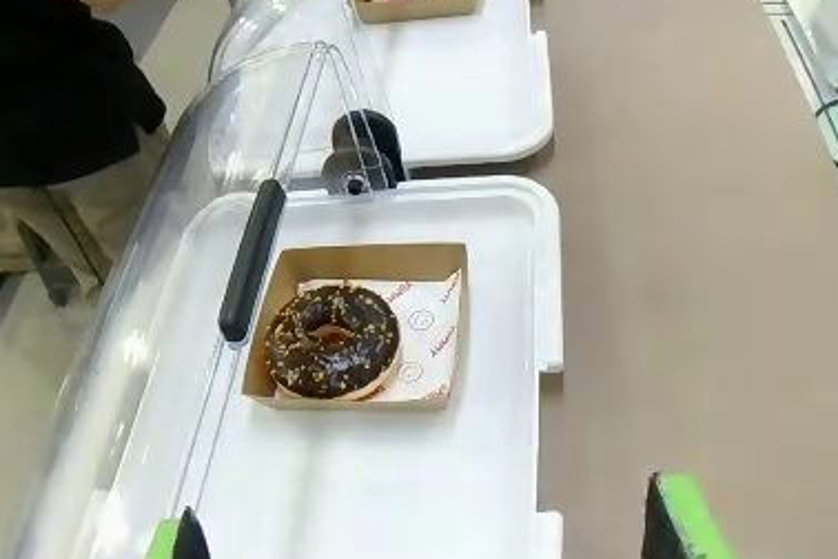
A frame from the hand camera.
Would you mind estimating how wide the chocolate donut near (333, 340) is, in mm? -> about 91 mm
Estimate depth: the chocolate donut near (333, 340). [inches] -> about 21.5 in
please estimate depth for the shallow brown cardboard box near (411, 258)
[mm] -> about 587 mm
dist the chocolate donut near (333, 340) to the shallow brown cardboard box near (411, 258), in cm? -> about 8.9 cm
